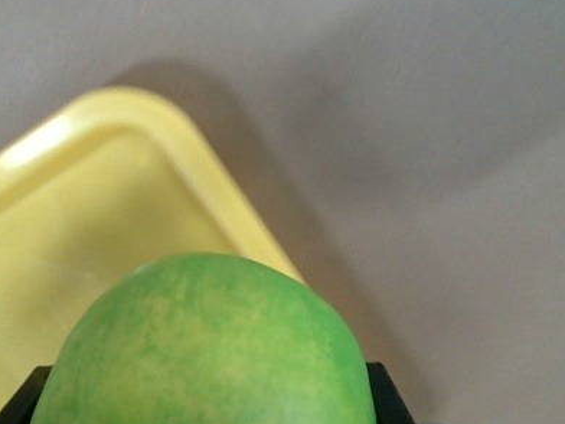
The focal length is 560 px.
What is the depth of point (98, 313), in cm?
12.4
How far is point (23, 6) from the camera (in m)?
0.242
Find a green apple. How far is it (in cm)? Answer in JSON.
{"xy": [206, 397], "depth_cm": 10.3}
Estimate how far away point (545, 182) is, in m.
0.261
